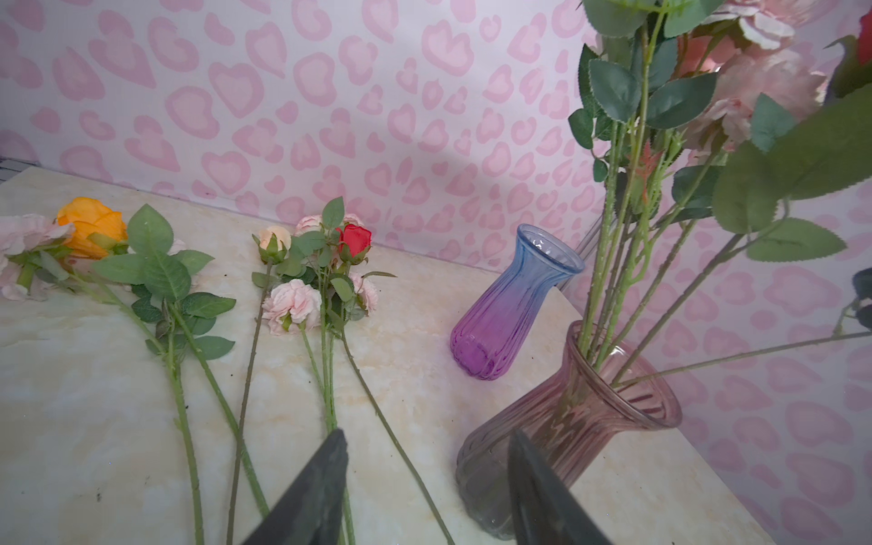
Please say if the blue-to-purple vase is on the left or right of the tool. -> The blue-to-purple vase? right.
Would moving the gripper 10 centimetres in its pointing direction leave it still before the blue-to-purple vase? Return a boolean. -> True
